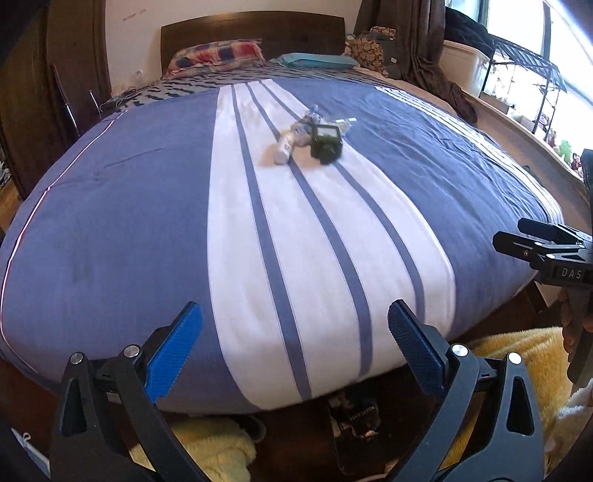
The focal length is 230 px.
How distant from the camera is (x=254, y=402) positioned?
150 millimetres

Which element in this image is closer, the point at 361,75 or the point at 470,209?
the point at 470,209

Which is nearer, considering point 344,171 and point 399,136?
point 344,171

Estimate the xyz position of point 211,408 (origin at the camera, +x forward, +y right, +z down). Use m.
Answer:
(0.142, -0.072, 0.141)

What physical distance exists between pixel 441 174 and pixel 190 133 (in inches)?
16.25

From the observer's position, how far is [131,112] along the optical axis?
55.3 cm

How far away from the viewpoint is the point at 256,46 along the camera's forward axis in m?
1.032

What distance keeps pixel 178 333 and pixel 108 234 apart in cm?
18.5

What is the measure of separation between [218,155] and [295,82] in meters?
0.607

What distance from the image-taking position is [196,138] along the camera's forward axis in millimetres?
328

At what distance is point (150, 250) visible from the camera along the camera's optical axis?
0.562 ft

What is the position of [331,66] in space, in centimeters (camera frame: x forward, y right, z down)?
(120.5, 23.3, -116.0)

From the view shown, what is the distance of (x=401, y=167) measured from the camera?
0.269 meters

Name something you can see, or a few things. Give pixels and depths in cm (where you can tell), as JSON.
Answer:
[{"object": "black bin", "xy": [356, 423], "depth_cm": 42.0}, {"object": "dark green bottle", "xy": [325, 144], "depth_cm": 26.5}, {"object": "white tube", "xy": [284, 147], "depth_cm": 26.7}, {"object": "window ledge", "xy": [530, 131]}]

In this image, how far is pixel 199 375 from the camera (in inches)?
5.03

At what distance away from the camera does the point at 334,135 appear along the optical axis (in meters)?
0.277

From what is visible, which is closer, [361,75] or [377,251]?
[377,251]

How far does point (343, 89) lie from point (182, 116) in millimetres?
518
